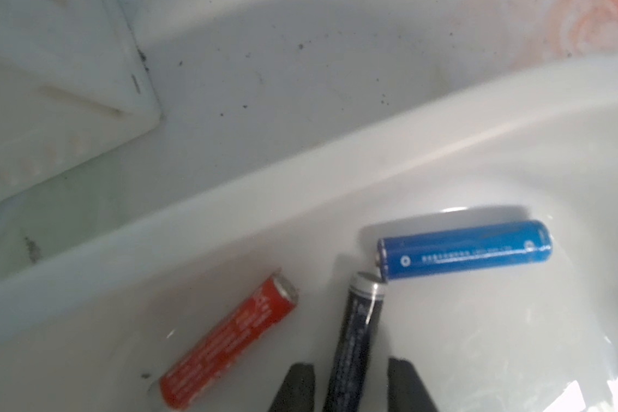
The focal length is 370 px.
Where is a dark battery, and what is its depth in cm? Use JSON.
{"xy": [363, 307], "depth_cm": 9.0}
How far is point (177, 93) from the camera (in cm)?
10.0
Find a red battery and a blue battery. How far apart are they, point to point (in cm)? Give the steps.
Red battery: at (269, 305), depth ~ 9.1 cm
Blue battery: at (509, 243), depth ~ 8.9 cm
Offset across the image ~ 6.1 cm
Depth offset = 9.1 - 8.9 = 0.2 cm
Distance = sqrt(offset across the image**2 + depth offset**2) = sqrt(6.1**2 + 0.2**2) = 6.1 cm
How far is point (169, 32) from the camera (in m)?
0.10
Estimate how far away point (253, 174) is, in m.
0.10
